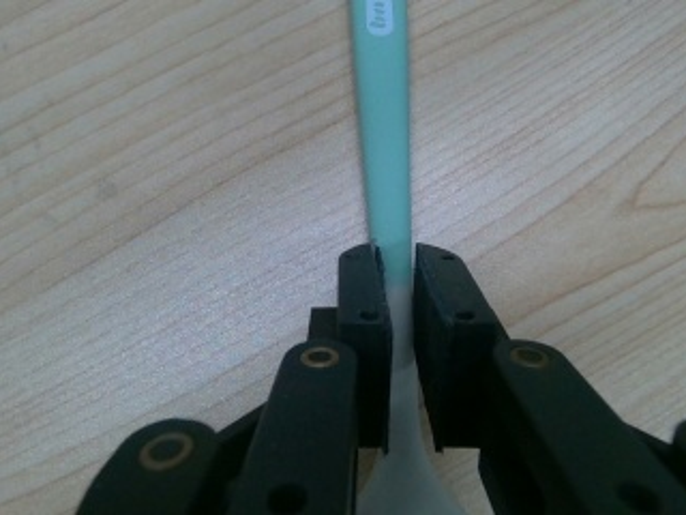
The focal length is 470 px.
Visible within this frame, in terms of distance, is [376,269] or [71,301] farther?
[71,301]

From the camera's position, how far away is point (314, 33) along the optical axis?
0.128 meters

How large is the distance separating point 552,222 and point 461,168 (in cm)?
2.6

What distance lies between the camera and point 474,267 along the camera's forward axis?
114 millimetres

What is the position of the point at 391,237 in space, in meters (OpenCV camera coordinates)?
(0.011, -0.005, 0.103)

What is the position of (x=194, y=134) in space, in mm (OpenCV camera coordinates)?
(-39, -33, 124)

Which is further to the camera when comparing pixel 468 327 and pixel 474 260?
pixel 474 260

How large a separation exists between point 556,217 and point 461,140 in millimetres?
31

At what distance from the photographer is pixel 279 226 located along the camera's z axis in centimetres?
11.8

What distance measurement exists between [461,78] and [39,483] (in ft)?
0.474

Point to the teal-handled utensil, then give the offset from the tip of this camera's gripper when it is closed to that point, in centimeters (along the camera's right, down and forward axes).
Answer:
(384, 138), offset (-0.1, -3.5, -0.6)

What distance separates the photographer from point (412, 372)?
9.7 cm

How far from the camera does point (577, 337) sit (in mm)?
110

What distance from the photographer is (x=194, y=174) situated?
0.398 feet

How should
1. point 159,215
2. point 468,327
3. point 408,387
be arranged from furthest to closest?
1. point 159,215
2. point 408,387
3. point 468,327

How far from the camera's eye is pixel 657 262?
113 millimetres

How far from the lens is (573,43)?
0.125 meters

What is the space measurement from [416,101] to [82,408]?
0.113 m
